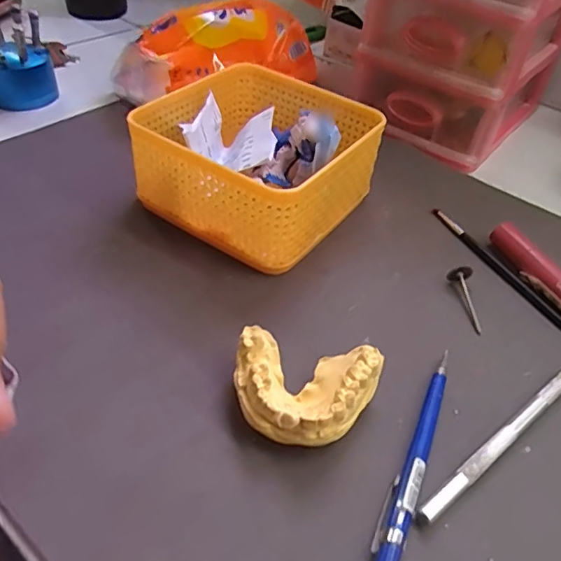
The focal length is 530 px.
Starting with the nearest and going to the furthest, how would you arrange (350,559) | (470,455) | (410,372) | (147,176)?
(350,559) < (470,455) < (410,372) < (147,176)

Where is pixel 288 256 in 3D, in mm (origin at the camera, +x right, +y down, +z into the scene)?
(5, -15, 322)

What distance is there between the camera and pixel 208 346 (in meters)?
0.286

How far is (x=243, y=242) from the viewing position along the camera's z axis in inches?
12.75

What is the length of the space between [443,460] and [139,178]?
25.1 cm

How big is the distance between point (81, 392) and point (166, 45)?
302 millimetres

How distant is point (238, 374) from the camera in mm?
255

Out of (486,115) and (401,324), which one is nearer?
(401,324)

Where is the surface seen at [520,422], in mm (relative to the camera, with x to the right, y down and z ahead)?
(118, 70, 259)

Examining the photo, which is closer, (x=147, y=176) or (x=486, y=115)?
(x=147, y=176)

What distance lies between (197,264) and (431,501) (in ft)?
0.631

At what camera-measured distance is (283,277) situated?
334 millimetres

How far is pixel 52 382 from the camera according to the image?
0.259 m

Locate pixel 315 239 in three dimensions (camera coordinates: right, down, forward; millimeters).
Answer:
(23, -27, 343)

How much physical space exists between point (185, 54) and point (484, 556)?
0.405 m

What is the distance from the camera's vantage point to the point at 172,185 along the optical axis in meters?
0.336

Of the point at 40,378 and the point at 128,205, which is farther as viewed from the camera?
the point at 128,205

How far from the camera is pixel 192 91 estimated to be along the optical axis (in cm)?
37.0

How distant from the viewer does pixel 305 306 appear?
0.310 m

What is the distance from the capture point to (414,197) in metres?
0.405

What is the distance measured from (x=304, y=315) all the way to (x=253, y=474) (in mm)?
99

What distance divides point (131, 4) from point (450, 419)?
628mm

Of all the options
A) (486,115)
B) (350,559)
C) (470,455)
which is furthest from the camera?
(486,115)
